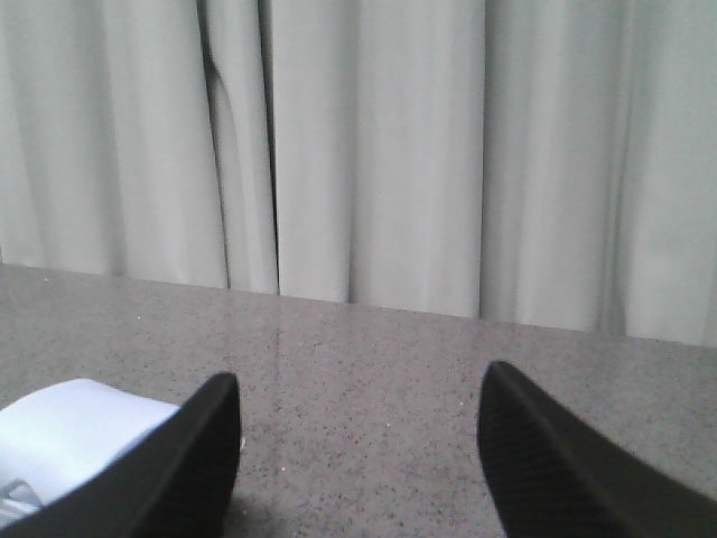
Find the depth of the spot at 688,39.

It's 554 millimetres away.

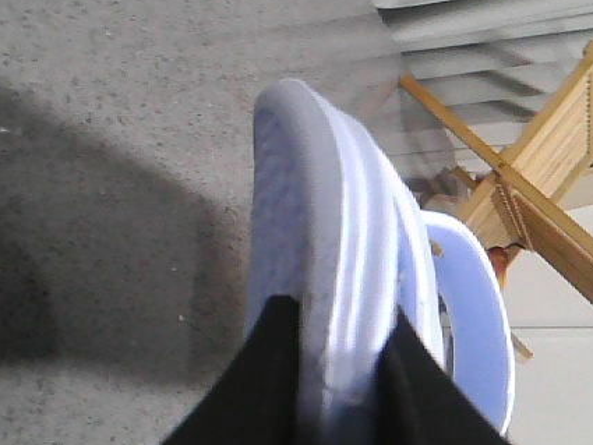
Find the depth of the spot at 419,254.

It's 144 millimetres away.

